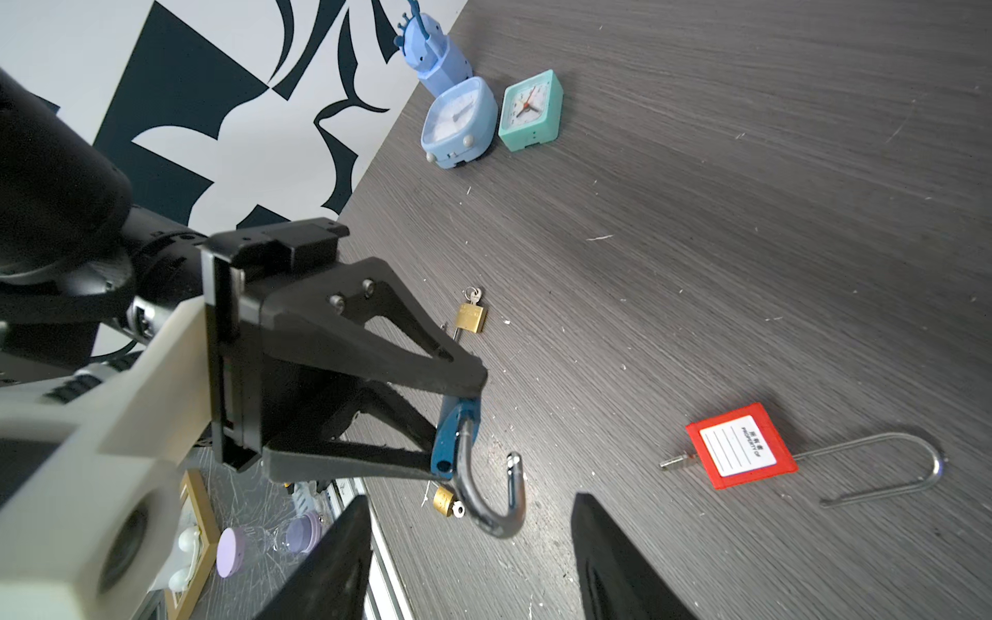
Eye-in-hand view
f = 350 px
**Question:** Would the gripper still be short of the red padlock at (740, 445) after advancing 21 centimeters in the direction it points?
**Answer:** No

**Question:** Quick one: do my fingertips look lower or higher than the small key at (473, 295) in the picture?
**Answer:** The fingertips are lower in the picture.

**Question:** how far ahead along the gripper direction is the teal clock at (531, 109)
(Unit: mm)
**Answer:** The fingertips would draw level with the teal clock at (531, 109) after a forward move of 361 millimeters.

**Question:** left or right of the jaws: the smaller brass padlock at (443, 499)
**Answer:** In this image, the smaller brass padlock at (443, 499) sits on the gripper's left.

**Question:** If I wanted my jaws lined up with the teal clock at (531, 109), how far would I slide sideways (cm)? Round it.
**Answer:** To be in line with the teal clock at (531, 109), the fingertips should slide 7 centimeters right.

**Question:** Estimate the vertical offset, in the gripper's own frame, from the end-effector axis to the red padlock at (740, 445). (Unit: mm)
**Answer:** The TCP, moving up or down in the gripper frame to center on the red padlock at (740, 445), needs to go 78 millimeters down.

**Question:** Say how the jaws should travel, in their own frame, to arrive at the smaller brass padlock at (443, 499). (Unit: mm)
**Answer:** The fingertips will meet the smaller brass padlock at (443, 499) after a gripper-frame move of 28 millimeters left, 220 millimeters down and 168 millimeters forward.

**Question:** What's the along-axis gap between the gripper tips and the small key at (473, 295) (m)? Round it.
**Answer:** For the fingertips to be even with the small key at (473, 295), the arm must advance 0.29 meters.

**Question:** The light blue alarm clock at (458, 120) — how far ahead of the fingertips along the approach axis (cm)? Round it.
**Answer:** The forward offset of the light blue alarm clock at (458, 120) from the gripper's fingertips along the tool axis is 40 centimeters.

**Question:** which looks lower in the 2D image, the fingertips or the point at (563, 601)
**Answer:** The point at (563, 601) is lower in the 2D image.

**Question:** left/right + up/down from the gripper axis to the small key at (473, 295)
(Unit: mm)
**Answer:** In gripper coordinates, pointing the fingers straight at the small key at (473, 295) calls for a shift of 2 millimeters right and 71 millimeters down.

